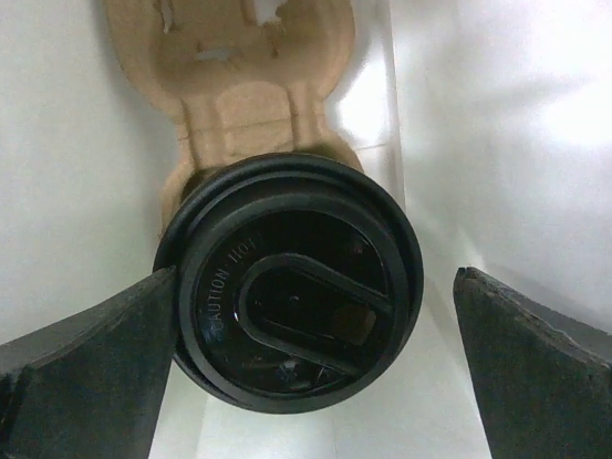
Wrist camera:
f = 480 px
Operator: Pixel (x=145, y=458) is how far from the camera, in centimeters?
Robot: about 12.0 cm
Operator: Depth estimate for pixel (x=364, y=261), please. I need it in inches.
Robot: about 5.8 in
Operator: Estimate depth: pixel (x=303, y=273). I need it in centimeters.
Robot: about 14.1 cm
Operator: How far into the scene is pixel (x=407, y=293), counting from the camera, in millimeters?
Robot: about 157 mm
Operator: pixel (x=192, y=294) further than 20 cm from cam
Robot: no
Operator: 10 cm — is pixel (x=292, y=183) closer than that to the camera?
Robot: no
